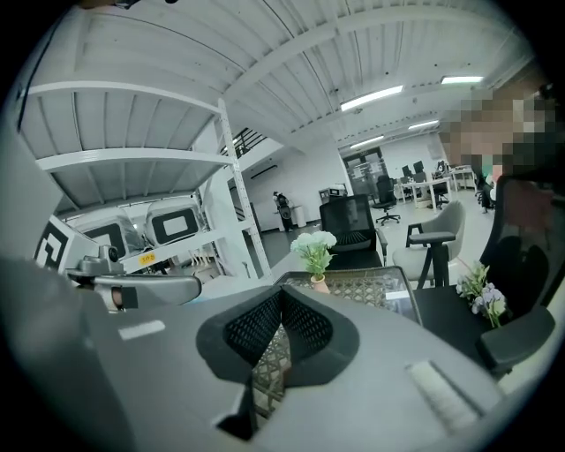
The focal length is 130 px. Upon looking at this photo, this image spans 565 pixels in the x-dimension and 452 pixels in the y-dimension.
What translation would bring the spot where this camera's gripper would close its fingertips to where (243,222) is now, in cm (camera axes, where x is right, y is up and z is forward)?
(-23.2, 4.3, 66.3)

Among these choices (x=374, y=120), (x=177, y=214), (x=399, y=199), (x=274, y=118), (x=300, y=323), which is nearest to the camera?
(x=300, y=323)

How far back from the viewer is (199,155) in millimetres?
596

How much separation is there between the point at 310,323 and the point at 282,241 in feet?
10.881

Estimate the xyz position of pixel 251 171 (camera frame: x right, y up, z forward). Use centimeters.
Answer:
(-122.3, 186.2, 477.0)

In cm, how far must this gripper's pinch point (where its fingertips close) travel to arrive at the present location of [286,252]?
240.3

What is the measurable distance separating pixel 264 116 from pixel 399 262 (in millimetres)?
2985

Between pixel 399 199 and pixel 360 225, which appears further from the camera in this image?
pixel 399 199

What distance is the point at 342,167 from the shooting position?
12.711 feet

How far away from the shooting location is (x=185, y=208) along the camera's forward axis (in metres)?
0.652

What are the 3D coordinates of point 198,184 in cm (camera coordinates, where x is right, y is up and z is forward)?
(-71.5, 30.4, 98.6)

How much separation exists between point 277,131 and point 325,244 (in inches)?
119.32

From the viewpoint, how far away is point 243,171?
412.0 cm

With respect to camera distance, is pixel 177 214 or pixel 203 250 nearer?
pixel 177 214

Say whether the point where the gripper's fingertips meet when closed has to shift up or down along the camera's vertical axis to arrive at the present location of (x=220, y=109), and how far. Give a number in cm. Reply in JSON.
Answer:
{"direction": "up", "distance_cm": 87.5}

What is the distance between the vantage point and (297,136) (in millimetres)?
3156

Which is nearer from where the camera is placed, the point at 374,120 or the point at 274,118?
the point at 274,118

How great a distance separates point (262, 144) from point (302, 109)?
1639 millimetres

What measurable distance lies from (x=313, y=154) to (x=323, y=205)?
135.54 inches

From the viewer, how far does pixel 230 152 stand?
2.578ft

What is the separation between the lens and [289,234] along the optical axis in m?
3.864

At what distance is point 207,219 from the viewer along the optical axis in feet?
3.780

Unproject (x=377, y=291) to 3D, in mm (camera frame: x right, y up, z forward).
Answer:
(349, -264, 404)

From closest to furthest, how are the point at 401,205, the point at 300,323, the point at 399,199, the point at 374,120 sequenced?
the point at 300,323, the point at 374,120, the point at 401,205, the point at 399,199

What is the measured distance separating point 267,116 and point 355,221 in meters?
2.517

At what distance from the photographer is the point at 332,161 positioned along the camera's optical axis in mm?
3929

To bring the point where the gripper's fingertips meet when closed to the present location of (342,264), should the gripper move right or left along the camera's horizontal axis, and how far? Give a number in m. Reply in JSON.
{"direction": "right", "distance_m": 0.502}
